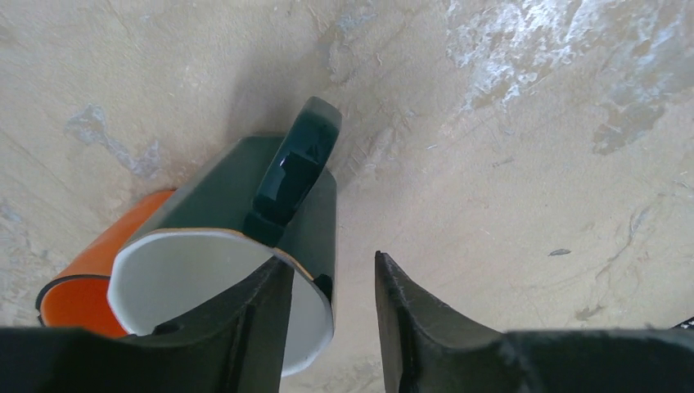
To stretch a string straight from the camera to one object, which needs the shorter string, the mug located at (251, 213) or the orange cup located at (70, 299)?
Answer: The mug.
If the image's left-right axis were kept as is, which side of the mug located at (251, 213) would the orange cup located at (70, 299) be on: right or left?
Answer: Left.
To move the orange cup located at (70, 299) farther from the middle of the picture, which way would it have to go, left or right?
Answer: Left.
